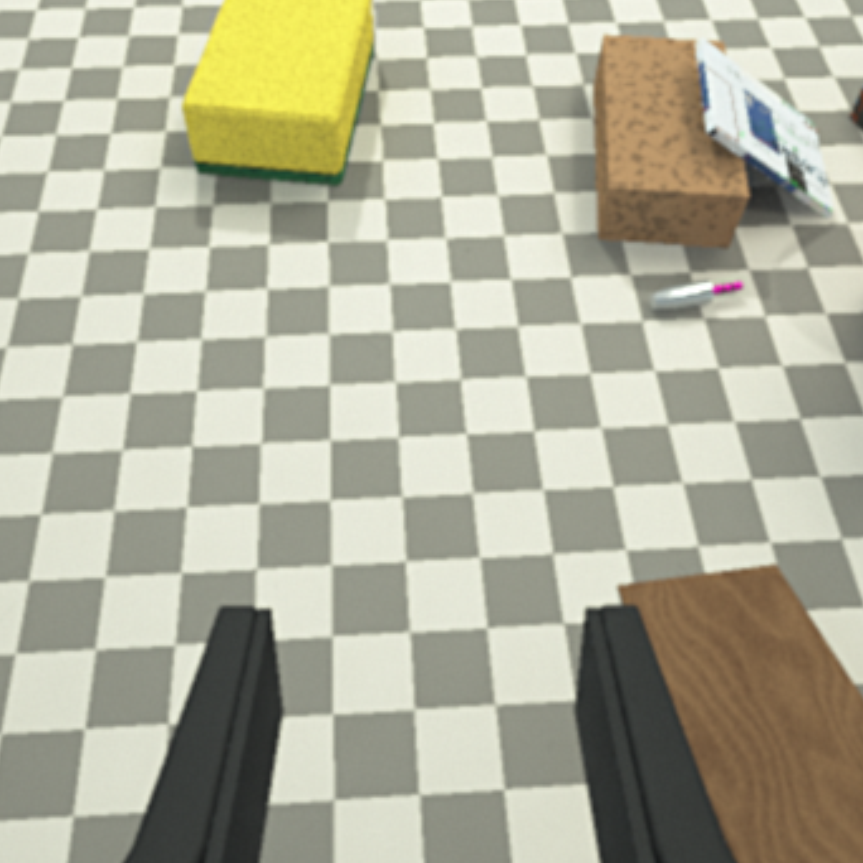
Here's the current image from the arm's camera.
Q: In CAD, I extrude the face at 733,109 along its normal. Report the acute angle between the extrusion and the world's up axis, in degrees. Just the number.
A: 34
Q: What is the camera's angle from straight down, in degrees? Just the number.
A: 33
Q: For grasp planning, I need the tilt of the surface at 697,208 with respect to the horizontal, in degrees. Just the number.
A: 90
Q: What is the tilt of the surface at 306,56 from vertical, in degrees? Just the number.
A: 90
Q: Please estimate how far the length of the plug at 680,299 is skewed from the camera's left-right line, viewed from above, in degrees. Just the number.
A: 14
